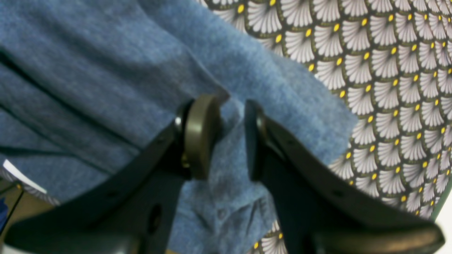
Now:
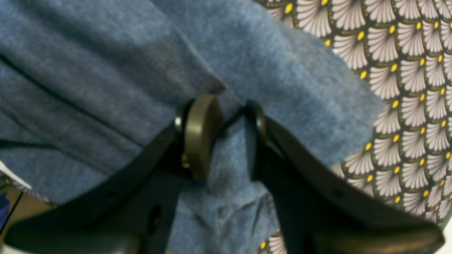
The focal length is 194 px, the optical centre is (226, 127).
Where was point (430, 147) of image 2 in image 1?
[405, 157]
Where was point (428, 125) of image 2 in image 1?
[402, 137]
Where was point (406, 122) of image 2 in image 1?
[381, 135]
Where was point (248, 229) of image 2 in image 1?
[243, 229]
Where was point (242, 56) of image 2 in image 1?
[241, 78]
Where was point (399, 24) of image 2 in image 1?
[373, 51]
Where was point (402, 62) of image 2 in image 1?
[375, 83]
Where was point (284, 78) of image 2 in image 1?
[276, 97]
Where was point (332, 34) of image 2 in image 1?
[315, 60]
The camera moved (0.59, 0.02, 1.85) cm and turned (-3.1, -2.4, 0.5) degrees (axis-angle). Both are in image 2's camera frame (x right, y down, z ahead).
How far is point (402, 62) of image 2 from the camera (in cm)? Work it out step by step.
Same point in image 1: (375, 83)
Lens distortion: small
Without the rotation = (375, 83) rotated by (3.1, 2.4, -0.5) degrees = (390, 69)
Shift in x = 390 − 402 = -12 px
Pixels from centre = 390 − 226 = 164 px
Depth = (focal length × move right − pixels from centre × move ahead) / shift = (194 × 0.59 − 164 × 1.85) / (-12) = (114.46 − 303.4) / (-12) = -188.94 / (-12) = 15.7 cm
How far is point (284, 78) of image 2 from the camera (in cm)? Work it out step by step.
Same point in image 1: (276, 97)
Lens distortion: small
Without the rotation = (276, 97) rotated by (3.1, 2.4, -0.5) degrees = (285, 85)
Shift in y = 85 − 78 = 7 px, too small to triangulate
Depth ≈ 10.1 cm
